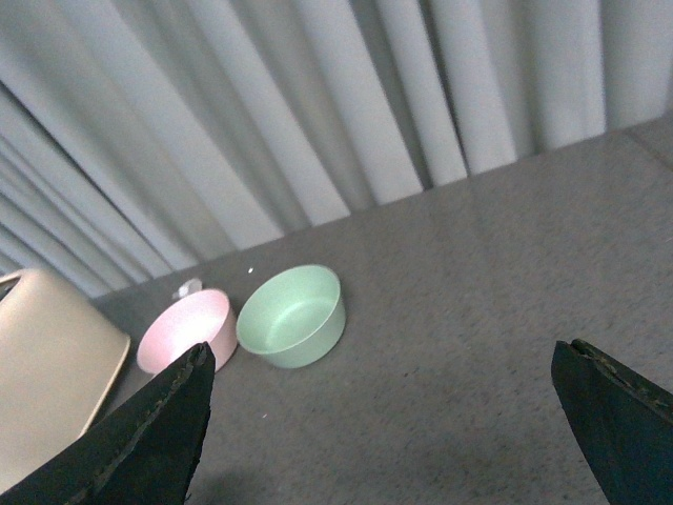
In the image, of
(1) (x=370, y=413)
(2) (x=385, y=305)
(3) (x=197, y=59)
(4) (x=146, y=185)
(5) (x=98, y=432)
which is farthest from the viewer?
(4) (x=146, y=185)

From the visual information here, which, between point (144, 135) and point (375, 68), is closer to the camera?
point (375, 68)

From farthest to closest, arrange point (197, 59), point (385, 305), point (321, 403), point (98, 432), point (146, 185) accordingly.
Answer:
point (146, 185)
point (197, 59)
point (385, 305)
point (321, 403)
point (98, 432)

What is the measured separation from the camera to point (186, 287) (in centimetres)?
57.8

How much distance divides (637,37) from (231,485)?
615 mm

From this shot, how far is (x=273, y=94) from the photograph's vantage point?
1.631 ft

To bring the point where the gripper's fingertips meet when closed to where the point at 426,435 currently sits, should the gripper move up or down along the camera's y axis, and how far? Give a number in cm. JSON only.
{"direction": "down", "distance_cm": 11.5}

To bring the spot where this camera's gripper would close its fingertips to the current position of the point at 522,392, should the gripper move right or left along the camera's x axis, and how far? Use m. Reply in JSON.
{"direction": "right", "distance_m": 0.133}

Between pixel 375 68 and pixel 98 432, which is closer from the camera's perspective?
pixel 98 432

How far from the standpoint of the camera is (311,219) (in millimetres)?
623

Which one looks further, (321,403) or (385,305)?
(385,305)

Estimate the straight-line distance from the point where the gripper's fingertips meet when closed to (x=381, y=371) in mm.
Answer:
295

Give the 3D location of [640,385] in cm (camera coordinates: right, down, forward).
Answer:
(5.8, 2.4, 7.8)

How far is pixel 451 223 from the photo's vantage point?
506 millimetres

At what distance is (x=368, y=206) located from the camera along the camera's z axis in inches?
24.38

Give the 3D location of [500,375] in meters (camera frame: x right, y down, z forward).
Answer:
(0.131, 0.094, 0.335)

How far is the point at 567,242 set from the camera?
1.354 ft

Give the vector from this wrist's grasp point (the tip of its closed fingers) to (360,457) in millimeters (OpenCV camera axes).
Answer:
(10, 135, 229)

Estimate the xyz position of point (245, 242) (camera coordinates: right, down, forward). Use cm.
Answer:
(-14.4, -2.4, 66.0)

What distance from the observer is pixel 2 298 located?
465 millimetres

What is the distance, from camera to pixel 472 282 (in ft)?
1.38

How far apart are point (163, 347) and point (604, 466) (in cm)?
49.9

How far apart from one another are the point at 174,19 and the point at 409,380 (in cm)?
46.0

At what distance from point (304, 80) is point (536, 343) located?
0.39 metres

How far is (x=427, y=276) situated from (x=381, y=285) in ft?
0.17

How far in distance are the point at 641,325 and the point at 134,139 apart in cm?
61.3

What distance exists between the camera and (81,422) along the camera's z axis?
44.6 cm
